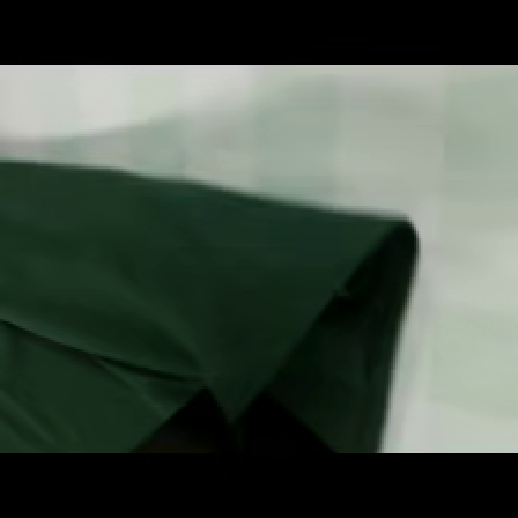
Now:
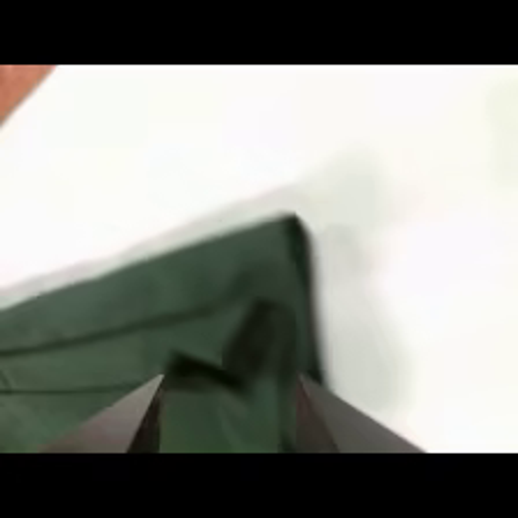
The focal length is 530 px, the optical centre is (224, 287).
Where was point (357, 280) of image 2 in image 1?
[466, 284]
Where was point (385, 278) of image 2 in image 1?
[509, 291]
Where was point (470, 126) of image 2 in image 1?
out of view
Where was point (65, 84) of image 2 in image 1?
out of view
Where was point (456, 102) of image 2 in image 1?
out of view
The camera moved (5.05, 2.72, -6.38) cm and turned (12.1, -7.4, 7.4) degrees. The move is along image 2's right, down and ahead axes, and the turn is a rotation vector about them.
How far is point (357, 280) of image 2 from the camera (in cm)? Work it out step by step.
Match in image 1: (466, 284)
Lens distortion: small
Without the rotation = (466, 284) rotated by (-12.1, 7.4, -7.4) degrees = (564, 362)
Shift in x = 564 - 357 = 207 px
Pixels from centre = 564 - 224 = 340 px
Depth = (focal length * move right - pixels from centre * move ahead) / shift = (530 * 5.05 - 340 * (-6.38)) / 207 = (2676.5 - (-2169.2)) / 207 = 4845.7 / 207 = 23.4 cm
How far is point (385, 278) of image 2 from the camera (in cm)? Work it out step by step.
Match in image 1: (509, 291)
Lens distortion: small
Without the rotation = (509, 291) rotated by (-12.1, 7.4, -7.4) degrees = (616, 364)
Shift in x = 616 - 385 = 231 px
Pixels from centre = 616 - 224 = 392 px
Depth = (focal length * move right - pixels from centre * move ahead) / shift = (530 * 5.05 - 392 * (-6.38)) / 231 = (2676.5 - (-2500.96)) / 231 = 5177.46 / 231 = 22.4 cm
